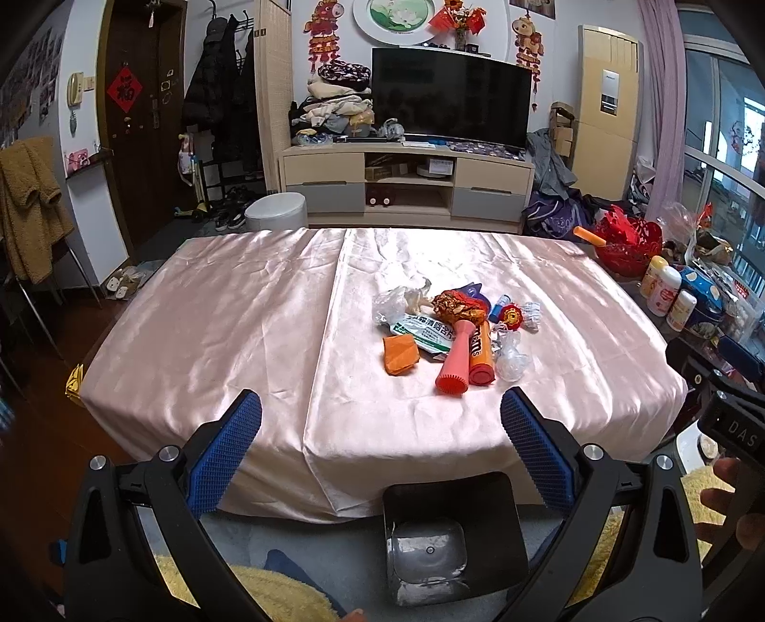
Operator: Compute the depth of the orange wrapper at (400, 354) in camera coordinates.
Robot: Estimated at 34.7cm.
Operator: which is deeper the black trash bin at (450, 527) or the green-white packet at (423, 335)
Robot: The black trash bin is further.
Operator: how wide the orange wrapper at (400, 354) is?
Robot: Around 4.2cm, I'd say.
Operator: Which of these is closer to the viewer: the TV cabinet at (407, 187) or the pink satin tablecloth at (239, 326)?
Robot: The pink satin tablecloth is nearer the lens.
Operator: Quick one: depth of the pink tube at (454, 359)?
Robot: Maybe 31.8cm.
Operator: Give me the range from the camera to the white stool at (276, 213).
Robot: Its depth is about 124.2cm.
